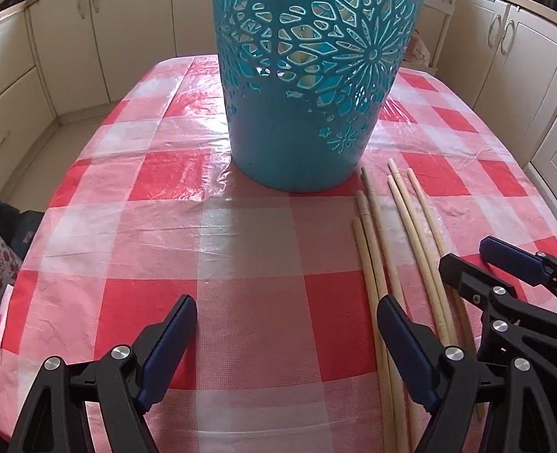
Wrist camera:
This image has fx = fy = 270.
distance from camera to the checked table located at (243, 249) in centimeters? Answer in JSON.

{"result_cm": 14.7}

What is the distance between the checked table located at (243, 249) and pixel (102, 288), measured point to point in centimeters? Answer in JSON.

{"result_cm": 8.5}

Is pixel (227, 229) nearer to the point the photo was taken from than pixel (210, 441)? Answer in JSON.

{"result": false}

